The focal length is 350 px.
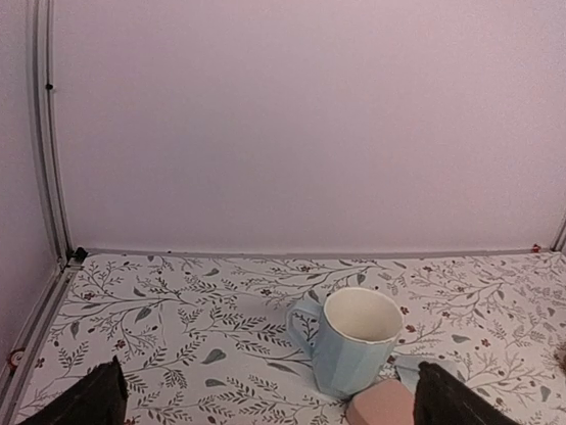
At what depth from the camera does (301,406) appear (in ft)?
1.110

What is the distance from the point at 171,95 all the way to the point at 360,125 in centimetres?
29.6

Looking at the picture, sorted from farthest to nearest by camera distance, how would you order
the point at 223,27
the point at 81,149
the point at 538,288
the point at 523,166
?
the point at 523,166, the point at 538,288, the point at 81,149, the point at 223,27

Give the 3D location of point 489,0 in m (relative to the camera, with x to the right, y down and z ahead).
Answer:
(0.371, -0.373, 0.465)

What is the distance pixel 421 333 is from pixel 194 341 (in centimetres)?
31.4

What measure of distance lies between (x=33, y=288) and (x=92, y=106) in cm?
30.2

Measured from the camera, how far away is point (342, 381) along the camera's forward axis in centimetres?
32.2

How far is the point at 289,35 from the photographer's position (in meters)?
0.457

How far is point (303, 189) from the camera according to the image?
0.574m

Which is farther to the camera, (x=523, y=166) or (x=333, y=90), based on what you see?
(x=523, y=166)

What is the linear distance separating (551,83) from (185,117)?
734mm

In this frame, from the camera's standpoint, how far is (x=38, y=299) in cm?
43.6

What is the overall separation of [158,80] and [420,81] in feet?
1.349

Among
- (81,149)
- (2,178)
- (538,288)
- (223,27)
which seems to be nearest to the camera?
(2,178)

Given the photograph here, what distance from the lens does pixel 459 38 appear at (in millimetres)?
493

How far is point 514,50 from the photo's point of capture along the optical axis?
514 mm

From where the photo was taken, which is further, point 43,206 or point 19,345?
point 43,206

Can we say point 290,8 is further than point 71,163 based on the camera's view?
No

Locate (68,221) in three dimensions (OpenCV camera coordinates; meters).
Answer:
(-0.371, 0.015, 0.526)

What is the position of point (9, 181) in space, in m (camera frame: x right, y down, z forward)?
(-0.373, -0.043, 0.374)

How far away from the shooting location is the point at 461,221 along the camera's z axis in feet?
2.188

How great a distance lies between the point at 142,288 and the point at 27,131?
0.295m

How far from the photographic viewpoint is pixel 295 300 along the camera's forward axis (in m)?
0.499
